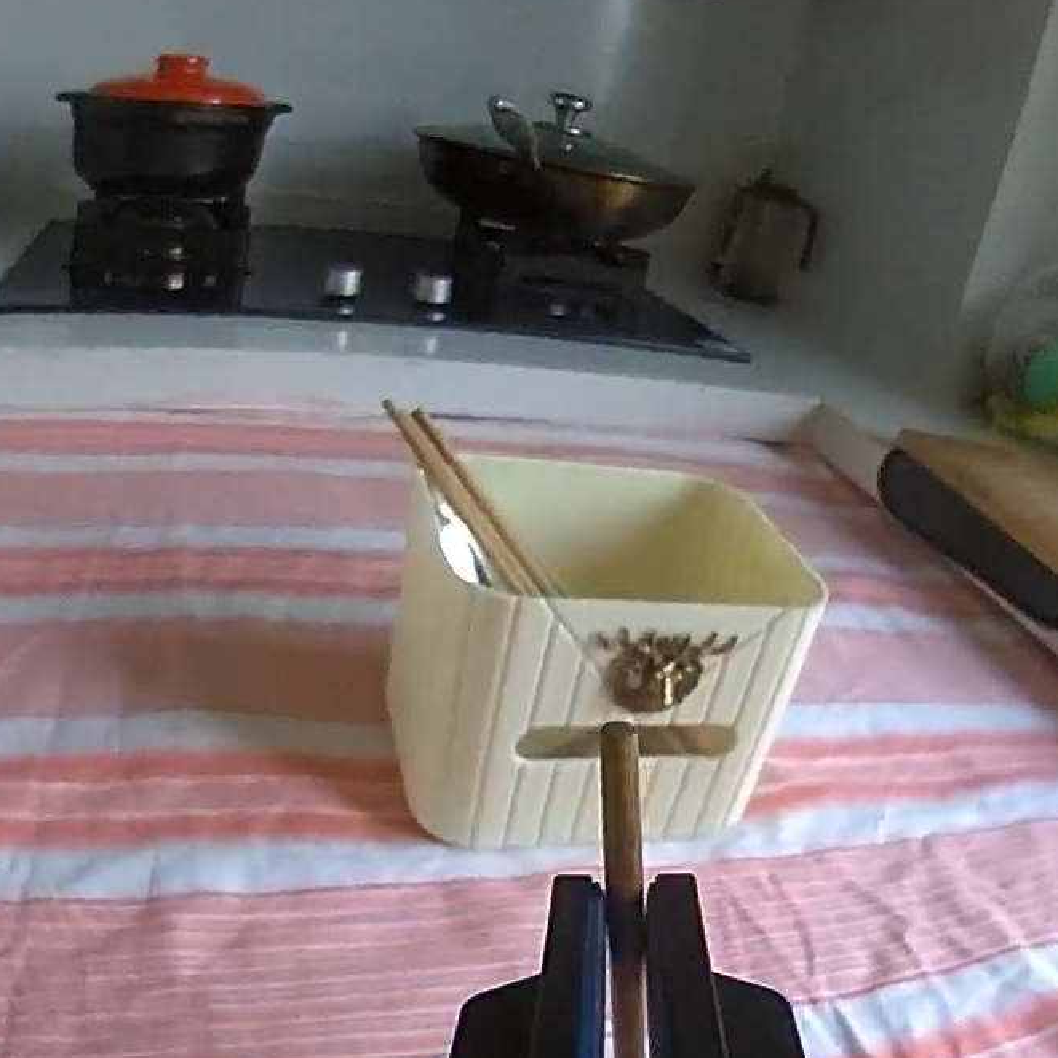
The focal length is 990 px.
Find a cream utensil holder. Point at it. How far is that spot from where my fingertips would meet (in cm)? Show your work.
Where the fingertips would meet: pixel (612, 910), depth: about 13.1 cm
Cream utensil holder: pixel (680, 624), depth: about 36.5 cm
Forward = object depth - fingertip depth = 36.5 - 13.1 = 23.4 cm
Right of the fingertips: about 2.5 cm
Down from the fingertips: about -4.6 cm
Total distance = sqrt(forward^2 + right^2 + down^2) = sqrt(23.4^2 + 2.5^2 + (-4.6)^2) = 24.0 cm
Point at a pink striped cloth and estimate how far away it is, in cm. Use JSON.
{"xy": [23, 862], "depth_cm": 32.4}
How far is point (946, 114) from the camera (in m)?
1.009
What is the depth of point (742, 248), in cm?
129.2
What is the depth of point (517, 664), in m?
0.354
